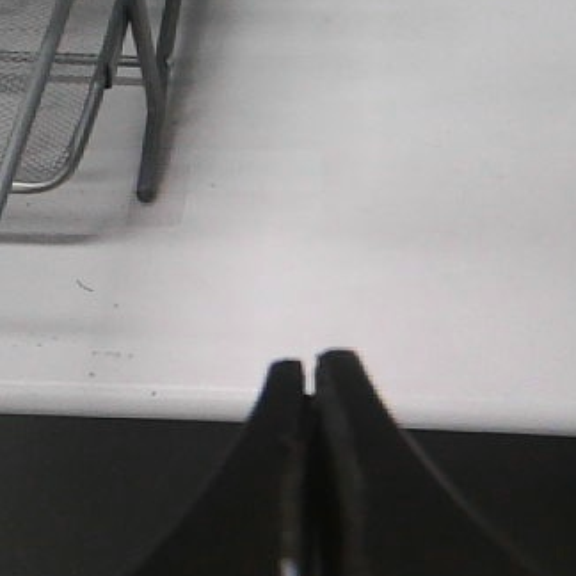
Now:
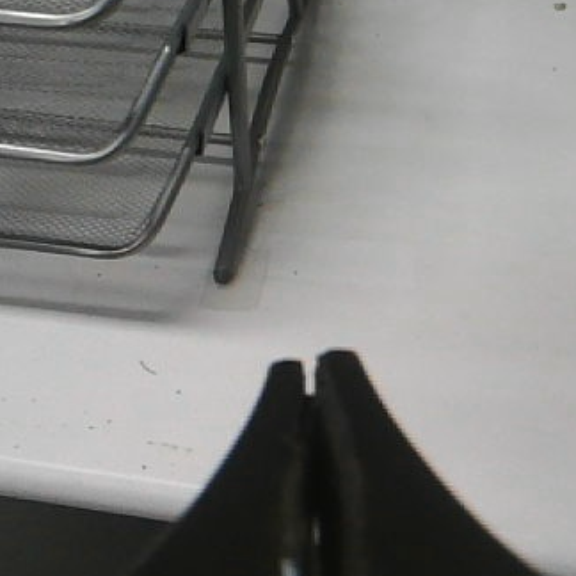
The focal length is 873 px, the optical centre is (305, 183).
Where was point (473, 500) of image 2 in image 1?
[381, 371]
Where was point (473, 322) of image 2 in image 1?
[376, 215]
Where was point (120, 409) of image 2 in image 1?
[63, 327]
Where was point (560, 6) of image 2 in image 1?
out of view
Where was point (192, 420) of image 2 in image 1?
[131, 329]
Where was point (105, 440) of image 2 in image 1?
[53, 355]
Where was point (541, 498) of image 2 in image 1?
[438, 363]
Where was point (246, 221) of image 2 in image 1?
[162, 139]
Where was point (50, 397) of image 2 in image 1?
out of view
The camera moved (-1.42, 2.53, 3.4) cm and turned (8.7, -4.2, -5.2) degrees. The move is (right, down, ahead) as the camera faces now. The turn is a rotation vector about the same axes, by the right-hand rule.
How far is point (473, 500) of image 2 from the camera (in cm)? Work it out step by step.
Same point in image 1: (381, 371)
Lens distortion: small
With the camera's turn undone = (381, 371) rotated by (-8.7, 4.2, 5.2) degrees = (427, 527)
Disparity in x = 427 - 473 = -46 px
Pixels from centre = 427 - 305 = 122 px
Depth = (focal length * move right - pixels from centre * move ahead) / disparity = (873 * (-1.42) - 122 * 3.4) / (-46) = (-1239.66 - 414.8) / (-46) = -1654.46 / (-46) = 36.0 cm
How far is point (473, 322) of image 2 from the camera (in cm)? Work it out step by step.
Same point in image 1: (376, 215)
Lens distortion: small
With the camera's turn undone = (376, 215) rotated by (-8.7, 4.2, 5.2) degrees = (433, 360)
Disparity in x = 433 - 473 = -40 px
Pixels from centre = 433 - 305 = 128 px
Depth = (focal length * move right - pixels from centre * move ahead) / disparity = (873 * (-1.42) - 128 * 3.4) / (-40) = (-1239.66 - 435.2) / (-40) = -1674.86 / (-40) = 41.9 cm
